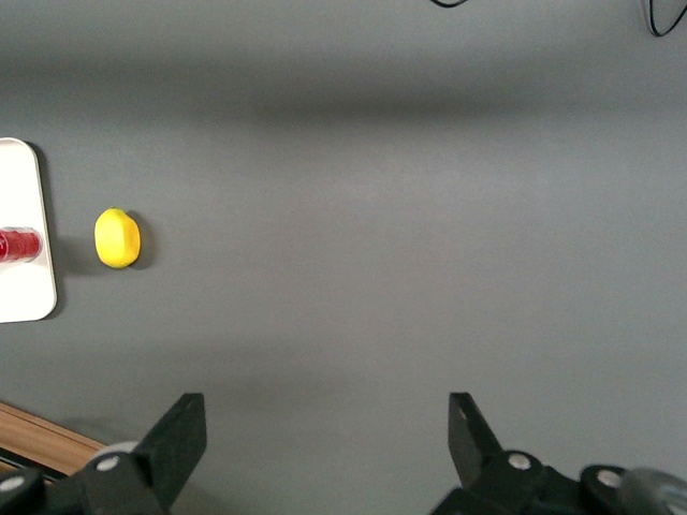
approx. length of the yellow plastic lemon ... 7.6 cm
